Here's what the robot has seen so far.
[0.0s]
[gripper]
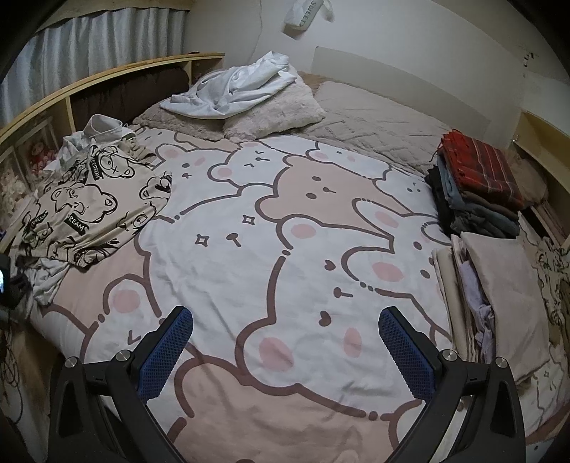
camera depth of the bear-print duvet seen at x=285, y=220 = 0.427 m
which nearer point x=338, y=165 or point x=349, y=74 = point x=338, y=165
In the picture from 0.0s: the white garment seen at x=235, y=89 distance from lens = 0.611 m
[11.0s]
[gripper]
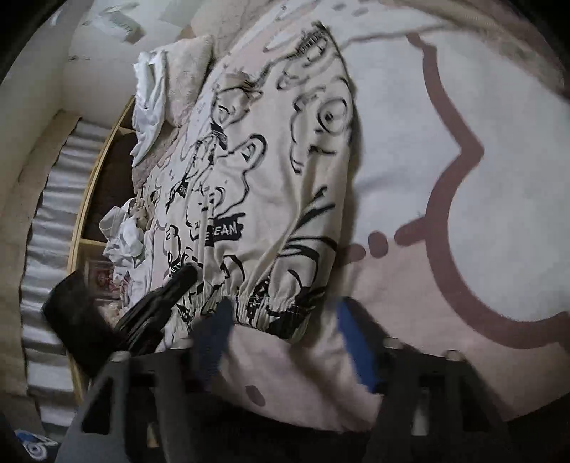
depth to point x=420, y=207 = 0.105 m
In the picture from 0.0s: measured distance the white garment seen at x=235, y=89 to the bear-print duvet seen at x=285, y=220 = 0.557 m
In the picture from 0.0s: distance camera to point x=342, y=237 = 0.417 m
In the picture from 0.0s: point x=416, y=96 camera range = 0.861 m
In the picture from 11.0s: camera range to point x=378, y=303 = 0.114 m
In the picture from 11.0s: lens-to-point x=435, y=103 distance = 0.099 m
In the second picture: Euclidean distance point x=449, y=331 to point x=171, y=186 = 0.670 m
